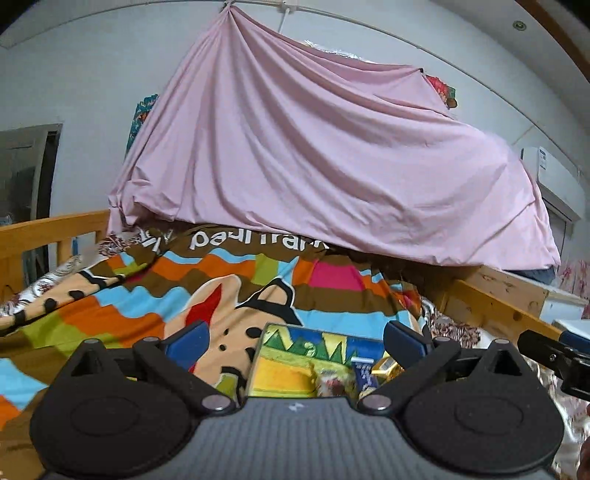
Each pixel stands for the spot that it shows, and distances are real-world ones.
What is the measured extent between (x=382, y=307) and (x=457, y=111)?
45.02 inches

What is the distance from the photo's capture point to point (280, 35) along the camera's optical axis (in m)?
0.854

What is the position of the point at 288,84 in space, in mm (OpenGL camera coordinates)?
(-29, 592, -806)

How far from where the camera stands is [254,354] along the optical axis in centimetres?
46.2

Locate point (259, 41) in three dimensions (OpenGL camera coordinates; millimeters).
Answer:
(-144, 824, -806)

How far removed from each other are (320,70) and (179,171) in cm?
61.1

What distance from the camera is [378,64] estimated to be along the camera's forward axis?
961 millimetres

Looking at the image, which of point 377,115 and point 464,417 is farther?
point 377,115

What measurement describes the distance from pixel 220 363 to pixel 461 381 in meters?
0.445

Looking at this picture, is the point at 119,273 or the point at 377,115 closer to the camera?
the point at 119,273

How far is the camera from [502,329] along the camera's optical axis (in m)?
0.532

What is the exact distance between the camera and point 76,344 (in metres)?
0.273

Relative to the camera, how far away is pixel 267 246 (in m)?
0.715

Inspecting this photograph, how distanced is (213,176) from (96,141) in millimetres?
699

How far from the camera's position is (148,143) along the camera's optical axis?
2.487ft

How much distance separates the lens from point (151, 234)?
0.712 meters

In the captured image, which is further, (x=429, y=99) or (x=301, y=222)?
(x=429, y=99)
